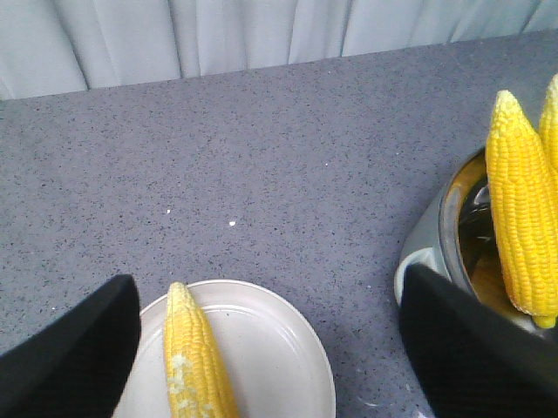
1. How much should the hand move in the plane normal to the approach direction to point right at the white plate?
Right: 9mm; down: 206mm
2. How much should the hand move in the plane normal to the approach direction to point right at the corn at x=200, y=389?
Left: 48mm; down: 193mm
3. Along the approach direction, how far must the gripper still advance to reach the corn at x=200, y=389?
154mm
